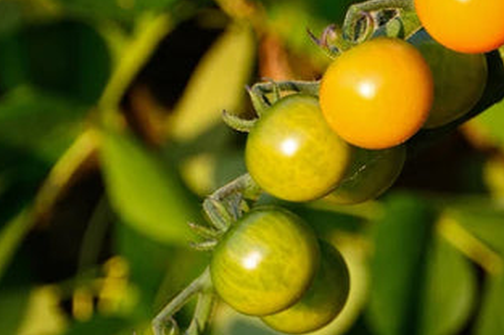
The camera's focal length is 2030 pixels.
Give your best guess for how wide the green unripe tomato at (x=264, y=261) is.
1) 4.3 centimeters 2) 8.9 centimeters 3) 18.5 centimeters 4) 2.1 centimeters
4) 2.1 centimeters
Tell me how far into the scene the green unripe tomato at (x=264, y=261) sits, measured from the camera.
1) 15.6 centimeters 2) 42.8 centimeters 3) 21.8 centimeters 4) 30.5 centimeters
2) 42.8 centimeters
